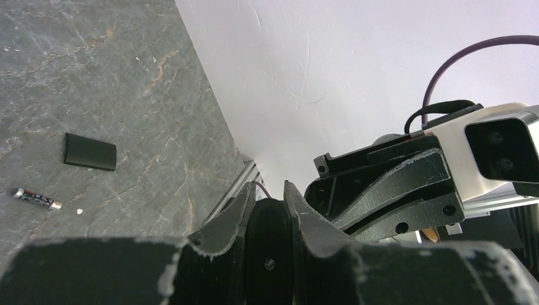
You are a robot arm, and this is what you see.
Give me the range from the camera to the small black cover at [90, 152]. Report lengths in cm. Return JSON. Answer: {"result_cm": 35.0}
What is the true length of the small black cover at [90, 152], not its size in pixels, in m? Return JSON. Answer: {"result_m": 0.061}
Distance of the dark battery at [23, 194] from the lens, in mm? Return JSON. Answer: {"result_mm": 268}
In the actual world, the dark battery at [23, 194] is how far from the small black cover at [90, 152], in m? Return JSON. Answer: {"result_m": 0.092}
